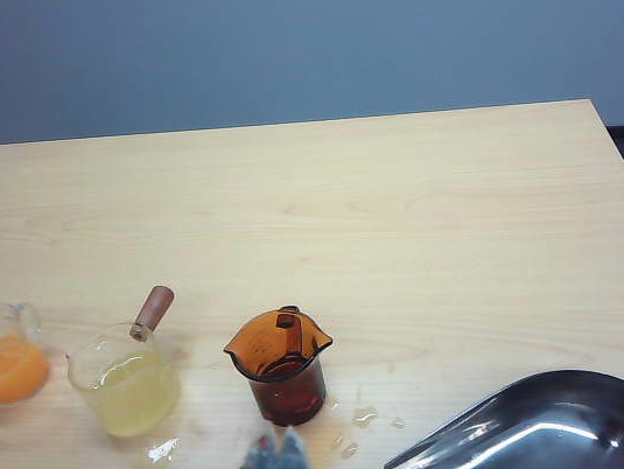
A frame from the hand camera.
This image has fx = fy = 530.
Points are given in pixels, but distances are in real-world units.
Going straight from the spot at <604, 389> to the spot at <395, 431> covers 13.1 cm.
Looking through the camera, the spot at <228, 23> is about 171.9 cm away.
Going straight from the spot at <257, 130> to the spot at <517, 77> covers 135.9 cm.
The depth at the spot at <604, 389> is 30.0 cm.
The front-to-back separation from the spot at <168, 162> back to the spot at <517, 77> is 108.7 cm.
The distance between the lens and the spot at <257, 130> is 72.0 cm.
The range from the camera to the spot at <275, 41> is 174.4 cm.
